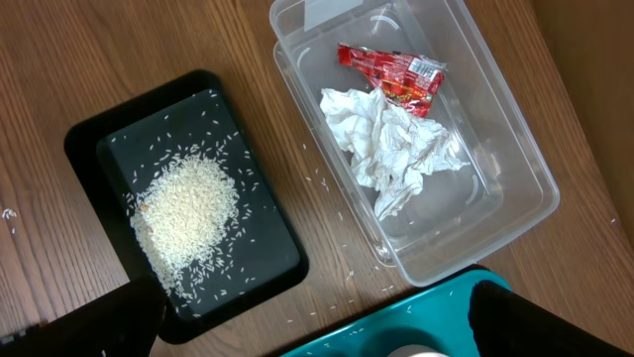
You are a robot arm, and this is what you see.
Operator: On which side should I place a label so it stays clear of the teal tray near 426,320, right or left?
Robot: left
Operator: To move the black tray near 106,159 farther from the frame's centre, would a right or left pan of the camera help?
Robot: right
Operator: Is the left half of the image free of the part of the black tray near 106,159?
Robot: no
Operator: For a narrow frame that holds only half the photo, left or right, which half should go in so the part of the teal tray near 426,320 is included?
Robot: right
